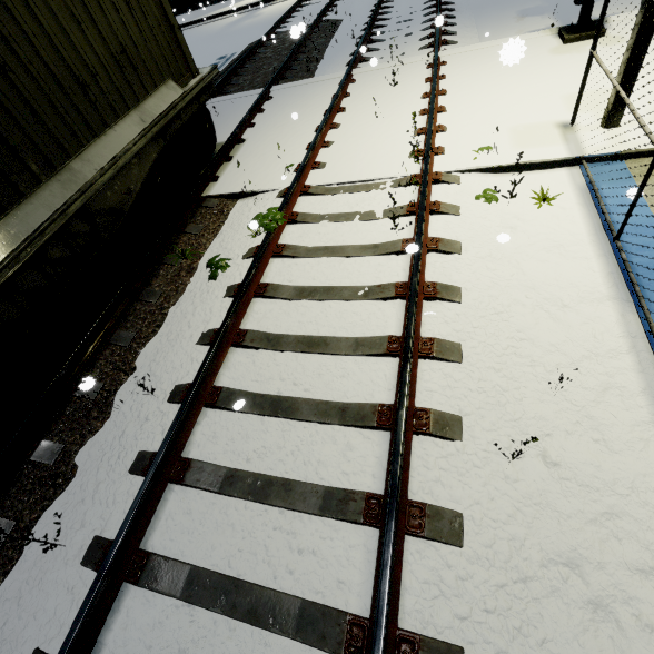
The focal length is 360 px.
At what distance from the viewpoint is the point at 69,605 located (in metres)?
2.85

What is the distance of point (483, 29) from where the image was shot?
377 inches

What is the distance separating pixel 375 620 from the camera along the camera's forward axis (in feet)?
7.18

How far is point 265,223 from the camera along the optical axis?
493 cm

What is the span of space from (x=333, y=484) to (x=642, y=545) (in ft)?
6.92

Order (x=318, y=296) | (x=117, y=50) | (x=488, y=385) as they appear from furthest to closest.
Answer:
(x=117, y=50)
(x=318, y=296)
(x=488, y=385)

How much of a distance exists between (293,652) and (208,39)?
2389 centimetres

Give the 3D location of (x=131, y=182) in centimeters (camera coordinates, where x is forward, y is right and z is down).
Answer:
(519, -291, -214)

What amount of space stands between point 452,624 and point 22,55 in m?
6.62

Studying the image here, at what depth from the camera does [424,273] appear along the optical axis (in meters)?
4.11

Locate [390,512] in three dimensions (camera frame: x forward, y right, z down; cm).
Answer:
(253, 44, 130)

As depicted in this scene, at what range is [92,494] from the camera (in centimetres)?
345

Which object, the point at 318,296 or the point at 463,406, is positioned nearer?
the point at 463,406

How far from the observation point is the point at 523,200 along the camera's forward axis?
478 cm

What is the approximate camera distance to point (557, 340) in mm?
3439

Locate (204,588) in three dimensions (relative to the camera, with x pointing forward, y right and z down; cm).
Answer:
(269, -93, 197)

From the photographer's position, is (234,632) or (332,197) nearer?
(234,632)

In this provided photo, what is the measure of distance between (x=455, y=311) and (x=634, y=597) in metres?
2.44

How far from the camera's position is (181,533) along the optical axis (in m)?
3.01

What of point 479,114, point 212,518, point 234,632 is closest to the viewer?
point 234,632

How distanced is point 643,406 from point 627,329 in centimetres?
79

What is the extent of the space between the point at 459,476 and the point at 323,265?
2.97m

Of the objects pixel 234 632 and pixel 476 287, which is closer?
pixel 234 632
